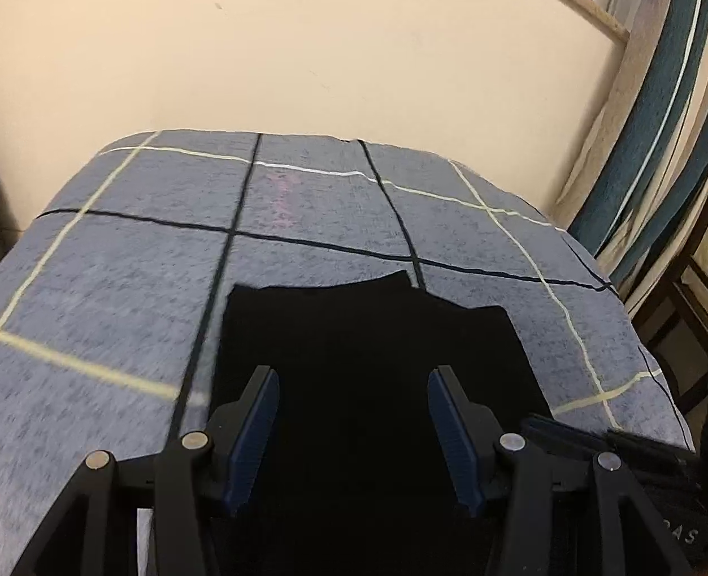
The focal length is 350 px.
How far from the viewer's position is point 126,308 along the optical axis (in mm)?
195

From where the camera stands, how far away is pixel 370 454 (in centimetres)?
16.5

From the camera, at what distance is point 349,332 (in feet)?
0.709

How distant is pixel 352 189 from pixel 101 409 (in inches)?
12.84

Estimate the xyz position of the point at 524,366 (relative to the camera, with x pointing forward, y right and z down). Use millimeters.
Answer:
(230, 124, 58)

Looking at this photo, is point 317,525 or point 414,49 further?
point 414,49

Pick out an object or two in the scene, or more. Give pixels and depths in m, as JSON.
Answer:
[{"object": "blue checked bed cover", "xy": [92, 301], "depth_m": 0.189}]

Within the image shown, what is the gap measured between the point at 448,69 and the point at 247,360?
608mm

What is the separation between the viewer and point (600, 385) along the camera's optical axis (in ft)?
0.832

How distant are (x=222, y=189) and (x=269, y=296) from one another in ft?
0.531

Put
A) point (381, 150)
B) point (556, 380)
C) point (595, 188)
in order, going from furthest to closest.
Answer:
point (595, 188), point (381, 150), point (556, 380)

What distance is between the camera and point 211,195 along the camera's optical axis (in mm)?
313

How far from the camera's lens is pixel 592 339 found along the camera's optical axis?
29.8 cm

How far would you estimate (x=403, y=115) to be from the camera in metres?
0.594

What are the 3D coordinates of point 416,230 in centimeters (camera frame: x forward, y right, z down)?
(35.1, 6.4, -5.8)

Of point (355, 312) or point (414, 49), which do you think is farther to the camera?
point (414, 49)

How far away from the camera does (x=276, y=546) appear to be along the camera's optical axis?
0.401 ft

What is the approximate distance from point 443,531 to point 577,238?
0.727m
